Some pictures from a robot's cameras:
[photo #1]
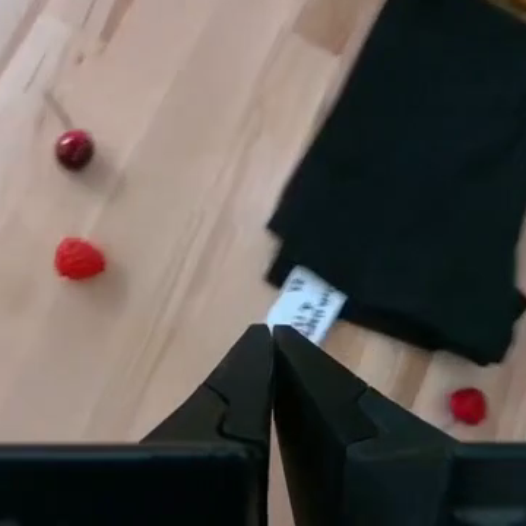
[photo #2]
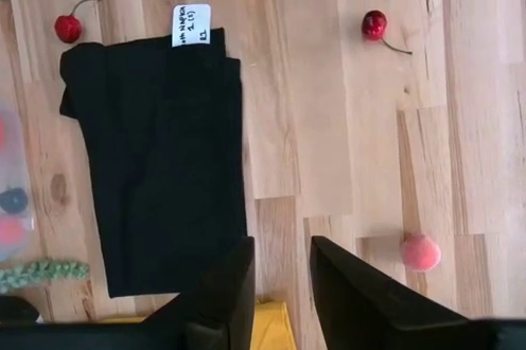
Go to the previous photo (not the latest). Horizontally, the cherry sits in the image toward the left.
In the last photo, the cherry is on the right.
